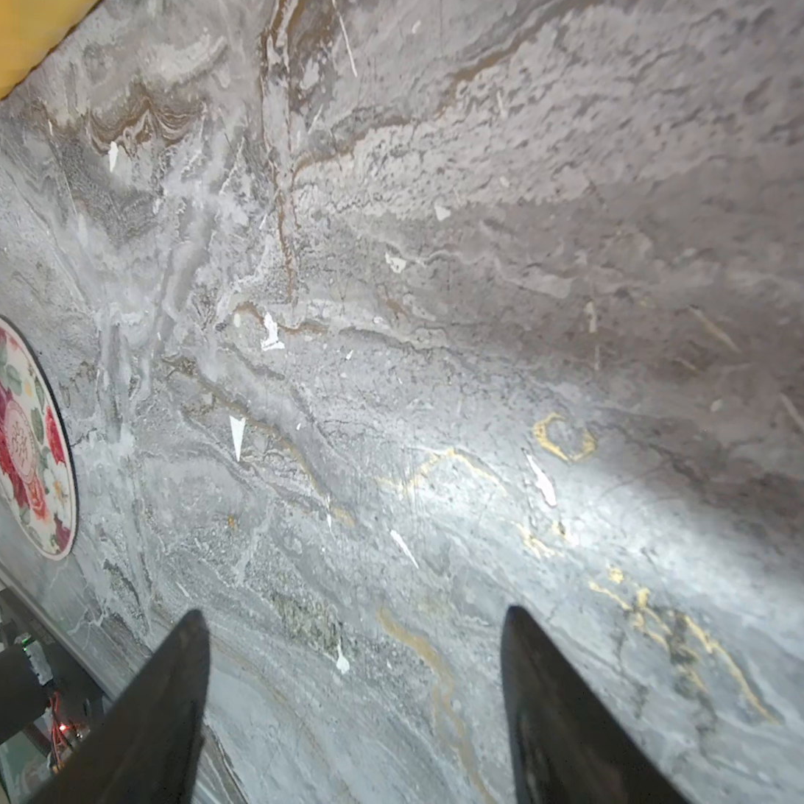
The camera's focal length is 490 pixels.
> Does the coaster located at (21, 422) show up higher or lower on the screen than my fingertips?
higher
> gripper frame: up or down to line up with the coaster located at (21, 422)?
down
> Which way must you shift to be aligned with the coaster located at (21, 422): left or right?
left
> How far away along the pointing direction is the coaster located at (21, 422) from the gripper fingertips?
24.7 cm
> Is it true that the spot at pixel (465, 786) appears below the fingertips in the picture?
yes
